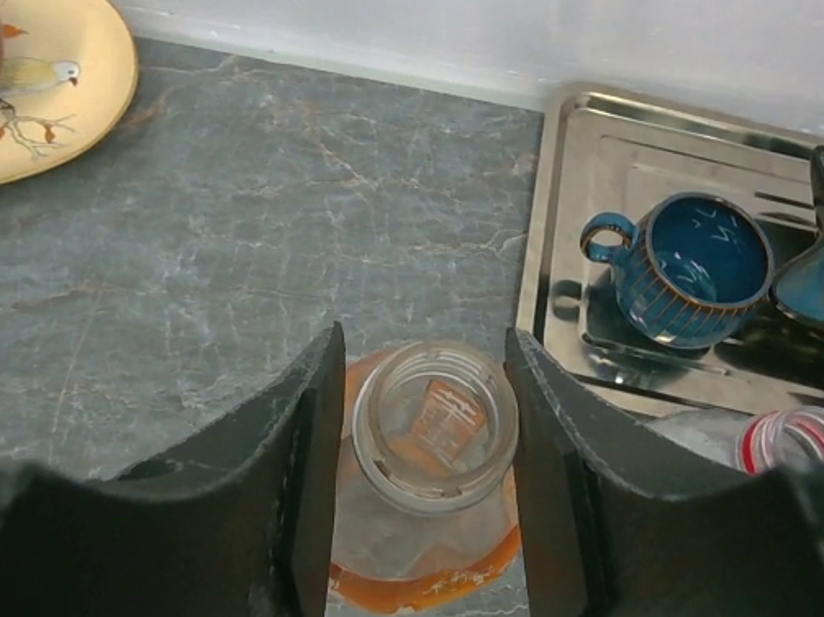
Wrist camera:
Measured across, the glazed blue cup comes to 9.2 centimeters.
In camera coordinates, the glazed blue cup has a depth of 40.6 centimeters.
